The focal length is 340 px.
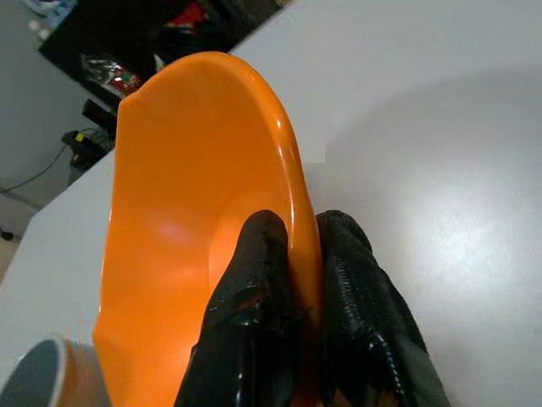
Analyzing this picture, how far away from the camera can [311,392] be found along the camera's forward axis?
0.218 feet

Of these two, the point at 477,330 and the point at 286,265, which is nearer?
the point at 286,265

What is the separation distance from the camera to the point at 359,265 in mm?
67

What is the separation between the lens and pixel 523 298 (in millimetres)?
142

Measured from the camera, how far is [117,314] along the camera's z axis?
0.214 metres

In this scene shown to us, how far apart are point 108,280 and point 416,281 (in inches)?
7.18

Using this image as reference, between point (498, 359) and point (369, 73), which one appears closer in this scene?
point (498, 359)

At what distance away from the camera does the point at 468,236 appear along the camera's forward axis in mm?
169

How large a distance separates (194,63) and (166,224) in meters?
0.113

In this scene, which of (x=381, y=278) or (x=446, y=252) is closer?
(x=381, y=278)

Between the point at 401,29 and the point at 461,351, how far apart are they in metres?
0.238

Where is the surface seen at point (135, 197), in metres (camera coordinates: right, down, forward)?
(-0.085, -0.001, 0.214)

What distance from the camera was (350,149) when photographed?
244 millimetres

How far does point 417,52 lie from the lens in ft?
0.817

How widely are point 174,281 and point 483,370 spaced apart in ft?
0.536

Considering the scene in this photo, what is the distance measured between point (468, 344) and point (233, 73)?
14.5 cm

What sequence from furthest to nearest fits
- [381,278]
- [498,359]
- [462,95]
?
[462,95]
[498,359]
[381,278]

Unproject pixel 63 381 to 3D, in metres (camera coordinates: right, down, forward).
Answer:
(-0.122, 0.108, 0.202)

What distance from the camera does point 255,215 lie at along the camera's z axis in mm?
90

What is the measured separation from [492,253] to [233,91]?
0.450ft

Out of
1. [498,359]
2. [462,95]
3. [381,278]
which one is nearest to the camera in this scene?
[381,278]

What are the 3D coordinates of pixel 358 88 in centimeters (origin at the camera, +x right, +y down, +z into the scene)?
(6.9, -8.7, 27.0)

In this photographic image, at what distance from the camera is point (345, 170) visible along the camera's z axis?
9.38 inches
